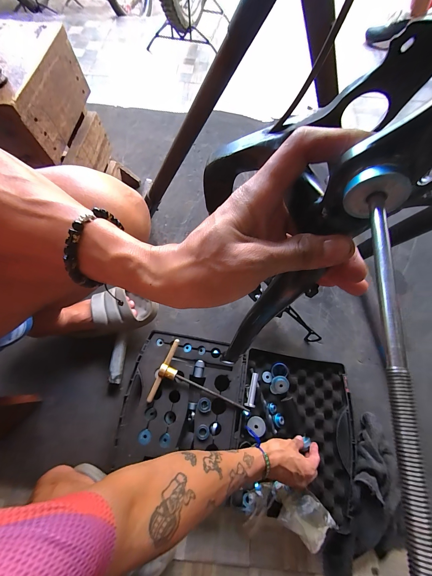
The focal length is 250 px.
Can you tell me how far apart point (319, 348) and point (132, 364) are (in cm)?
50.0

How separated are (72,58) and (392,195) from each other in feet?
2.317

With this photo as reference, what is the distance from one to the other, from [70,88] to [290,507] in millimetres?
986

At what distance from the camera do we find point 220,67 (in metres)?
0.418

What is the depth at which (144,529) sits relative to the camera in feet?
0.808

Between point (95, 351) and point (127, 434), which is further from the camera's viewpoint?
point (95, 351)

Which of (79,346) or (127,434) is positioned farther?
(79,346)

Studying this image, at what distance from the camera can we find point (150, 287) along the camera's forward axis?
17.6cm

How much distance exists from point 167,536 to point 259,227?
325 millimetres

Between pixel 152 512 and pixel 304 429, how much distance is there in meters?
0.422

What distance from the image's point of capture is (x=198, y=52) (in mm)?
1202

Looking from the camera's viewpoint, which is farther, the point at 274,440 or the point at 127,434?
the point at 127,434

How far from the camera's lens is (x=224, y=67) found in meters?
0.417

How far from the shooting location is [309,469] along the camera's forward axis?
457mm

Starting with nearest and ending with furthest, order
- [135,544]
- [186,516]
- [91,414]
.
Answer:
[135,544] < [186,516] < [91,414]

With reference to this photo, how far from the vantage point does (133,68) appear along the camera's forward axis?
120.4 cm

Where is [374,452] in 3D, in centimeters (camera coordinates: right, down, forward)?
(34.1, 35.5, 52.8)

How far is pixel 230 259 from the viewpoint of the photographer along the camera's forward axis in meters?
0.153

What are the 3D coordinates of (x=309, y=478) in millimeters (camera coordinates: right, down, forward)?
(173, 351, 453)

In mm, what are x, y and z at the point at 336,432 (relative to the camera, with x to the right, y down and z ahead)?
(277, 333, 563)

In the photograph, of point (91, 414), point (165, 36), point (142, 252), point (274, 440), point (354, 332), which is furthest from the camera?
point (165, 36)

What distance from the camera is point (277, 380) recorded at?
0.593 metres

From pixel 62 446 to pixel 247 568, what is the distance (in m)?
0.473
